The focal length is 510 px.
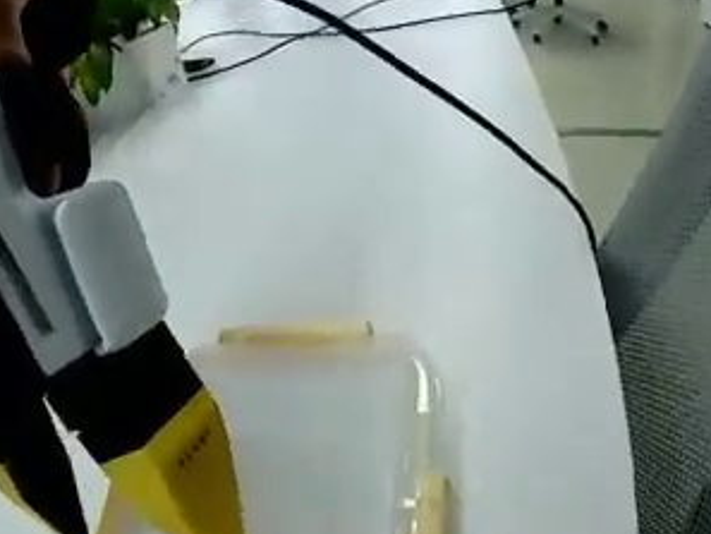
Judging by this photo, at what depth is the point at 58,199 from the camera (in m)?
0.08

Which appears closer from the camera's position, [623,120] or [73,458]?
[73,458]

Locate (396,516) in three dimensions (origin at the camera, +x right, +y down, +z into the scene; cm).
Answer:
(1.7, 10.5, 19.7)

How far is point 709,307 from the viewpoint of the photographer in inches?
8.31

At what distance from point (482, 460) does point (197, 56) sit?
845 mm

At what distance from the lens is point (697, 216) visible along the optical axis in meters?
0.22

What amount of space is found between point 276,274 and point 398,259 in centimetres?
8.0

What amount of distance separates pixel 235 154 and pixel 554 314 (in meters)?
0.34

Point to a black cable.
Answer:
[403,68]

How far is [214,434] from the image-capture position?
10.3cm

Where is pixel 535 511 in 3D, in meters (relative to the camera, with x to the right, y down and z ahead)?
(0.075, 0.100, 0.184)

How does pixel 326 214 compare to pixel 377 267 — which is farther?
pixel 326 214

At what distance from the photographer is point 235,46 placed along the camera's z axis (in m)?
0.80

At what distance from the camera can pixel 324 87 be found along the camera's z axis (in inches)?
21.68

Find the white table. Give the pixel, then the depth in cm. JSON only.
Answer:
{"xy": [329, 154], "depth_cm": 43.0}

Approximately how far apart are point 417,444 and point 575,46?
296.4 centimetres

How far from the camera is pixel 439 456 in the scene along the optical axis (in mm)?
214

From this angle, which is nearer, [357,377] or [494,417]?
[494,417]

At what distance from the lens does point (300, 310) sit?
300mm
